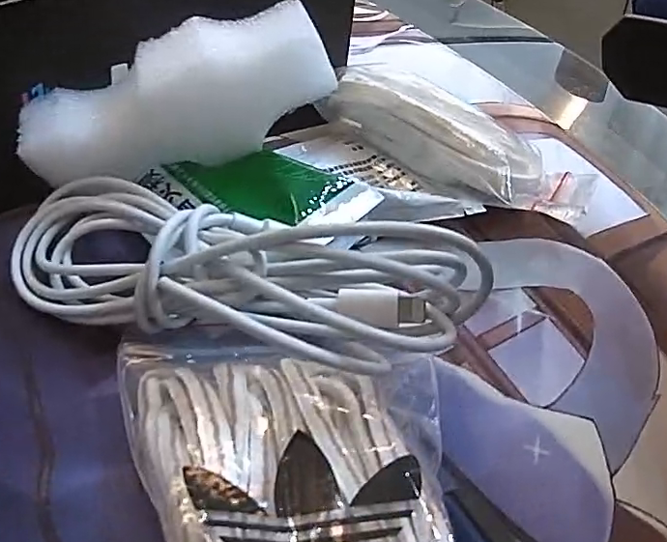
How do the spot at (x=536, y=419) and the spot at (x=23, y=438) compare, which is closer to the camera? the spot at (x=23, y=438)
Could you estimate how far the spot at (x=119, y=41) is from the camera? 6.7 inches
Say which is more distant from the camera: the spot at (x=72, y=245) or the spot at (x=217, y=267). the spot at (x=72, y=245)
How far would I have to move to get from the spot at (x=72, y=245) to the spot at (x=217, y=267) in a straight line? 2.0 inches
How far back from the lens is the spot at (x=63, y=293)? 5.9 inches
